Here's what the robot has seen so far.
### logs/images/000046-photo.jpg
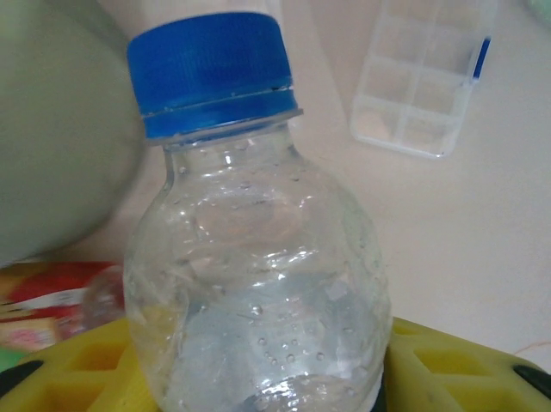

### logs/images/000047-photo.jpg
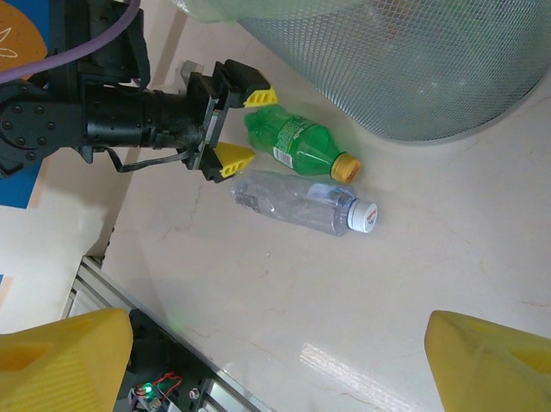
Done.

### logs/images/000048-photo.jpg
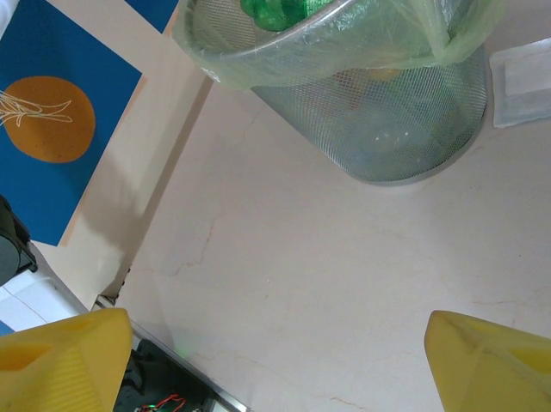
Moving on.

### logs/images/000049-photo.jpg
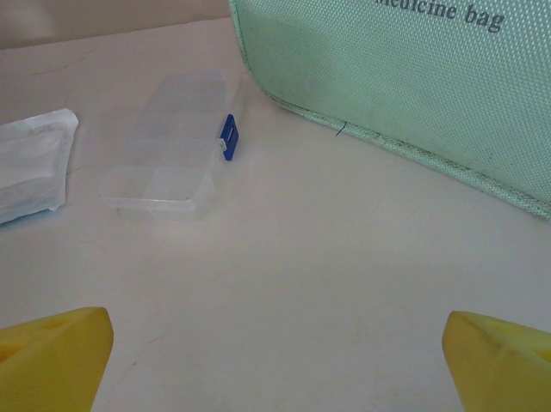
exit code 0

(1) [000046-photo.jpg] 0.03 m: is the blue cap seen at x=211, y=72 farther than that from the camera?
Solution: yes
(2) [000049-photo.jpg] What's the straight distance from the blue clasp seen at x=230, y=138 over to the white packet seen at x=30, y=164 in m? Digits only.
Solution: 0.150
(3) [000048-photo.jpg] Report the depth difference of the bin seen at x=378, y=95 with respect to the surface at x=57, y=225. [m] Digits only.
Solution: -0.385
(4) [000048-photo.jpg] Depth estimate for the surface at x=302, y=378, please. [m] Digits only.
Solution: 0.417
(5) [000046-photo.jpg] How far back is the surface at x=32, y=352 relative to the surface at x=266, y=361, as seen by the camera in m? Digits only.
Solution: 0.148
